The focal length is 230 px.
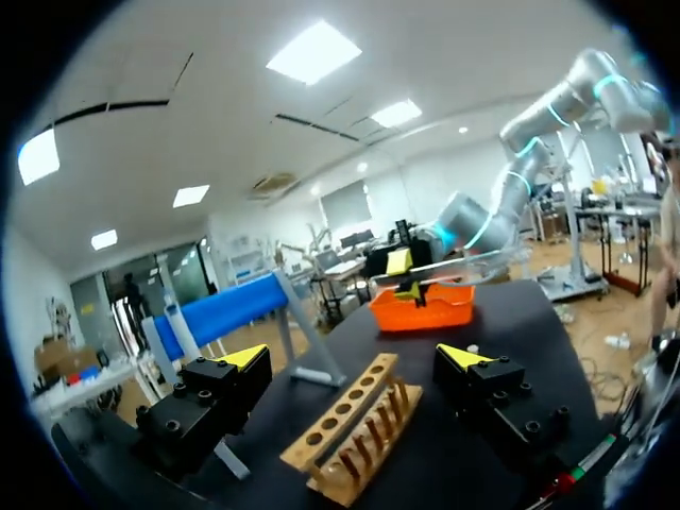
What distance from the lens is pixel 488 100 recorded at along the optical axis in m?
2.341

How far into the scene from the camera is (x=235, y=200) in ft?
13.722

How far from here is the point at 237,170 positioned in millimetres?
2973

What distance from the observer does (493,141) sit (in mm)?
3750

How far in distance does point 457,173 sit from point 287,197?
3940 millimetres

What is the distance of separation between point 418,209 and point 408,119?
8.144ft

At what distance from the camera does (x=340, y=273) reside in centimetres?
224.5

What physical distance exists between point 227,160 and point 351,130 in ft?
6.045

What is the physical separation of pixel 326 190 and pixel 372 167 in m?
1.527

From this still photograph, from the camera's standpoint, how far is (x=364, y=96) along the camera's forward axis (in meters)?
2.087

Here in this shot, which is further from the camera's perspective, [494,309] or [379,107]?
[379,107]

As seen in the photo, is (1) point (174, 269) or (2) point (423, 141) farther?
(1) point (174, 269)

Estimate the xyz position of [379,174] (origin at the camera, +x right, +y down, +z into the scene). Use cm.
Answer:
(73.0, -233.5, 542.5)

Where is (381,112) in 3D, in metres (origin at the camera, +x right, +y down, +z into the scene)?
(0.413, -2.079, 2.518)

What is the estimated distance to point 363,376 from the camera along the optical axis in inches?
12.33

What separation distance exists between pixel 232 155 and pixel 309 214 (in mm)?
4030

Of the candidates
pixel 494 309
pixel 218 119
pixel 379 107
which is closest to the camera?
pixel 494 309

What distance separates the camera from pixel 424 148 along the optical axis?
13.924ft

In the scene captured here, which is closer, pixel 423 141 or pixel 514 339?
pixel 514 339

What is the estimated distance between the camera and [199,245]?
16.420 ft

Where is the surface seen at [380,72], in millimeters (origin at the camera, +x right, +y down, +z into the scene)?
(303, -1983, 1668)

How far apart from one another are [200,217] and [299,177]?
8.011ft

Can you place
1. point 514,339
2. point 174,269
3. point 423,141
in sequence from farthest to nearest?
point 174,269
point 423,141
point 514,339
